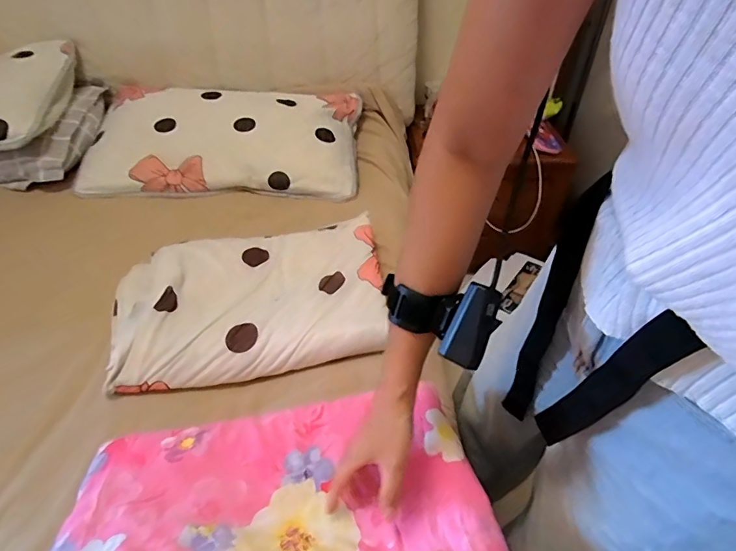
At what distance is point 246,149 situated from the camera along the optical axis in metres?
1.125

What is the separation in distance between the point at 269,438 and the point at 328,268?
0.350 m

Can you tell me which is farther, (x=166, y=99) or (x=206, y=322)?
(x=166, y=99)

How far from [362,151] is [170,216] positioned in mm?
531

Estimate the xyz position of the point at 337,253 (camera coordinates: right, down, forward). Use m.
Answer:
(-0.058, -0.041, 0.849)

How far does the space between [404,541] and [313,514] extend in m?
0.097

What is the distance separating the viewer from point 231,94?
127.6 centimetres

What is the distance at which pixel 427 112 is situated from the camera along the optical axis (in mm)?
1481

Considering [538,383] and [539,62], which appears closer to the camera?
[539,62]

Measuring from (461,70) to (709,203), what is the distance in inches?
6.83

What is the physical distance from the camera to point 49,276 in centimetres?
117.0

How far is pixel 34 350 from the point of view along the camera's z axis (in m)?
1.150

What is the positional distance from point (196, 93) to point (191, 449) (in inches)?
42.44

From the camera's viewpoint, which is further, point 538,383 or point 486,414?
point 486,414

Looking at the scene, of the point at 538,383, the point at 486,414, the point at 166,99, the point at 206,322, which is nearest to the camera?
the point at 538,383

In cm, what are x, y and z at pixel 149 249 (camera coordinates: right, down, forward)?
(-57.4, -6.9, 118.6)

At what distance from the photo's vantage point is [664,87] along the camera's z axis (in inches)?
7.83

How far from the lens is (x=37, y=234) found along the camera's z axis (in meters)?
1.131

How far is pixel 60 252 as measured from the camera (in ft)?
3.829

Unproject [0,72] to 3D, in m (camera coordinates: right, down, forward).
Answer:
(-0.906, -0.502, 1.115)

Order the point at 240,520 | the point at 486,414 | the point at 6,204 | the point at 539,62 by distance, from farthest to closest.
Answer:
the point at 6,204
the point at 486,414
the point at 240,520
the point at 539,62

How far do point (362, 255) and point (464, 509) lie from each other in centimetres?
47.6

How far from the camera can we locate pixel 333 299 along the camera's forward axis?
0.757 metres
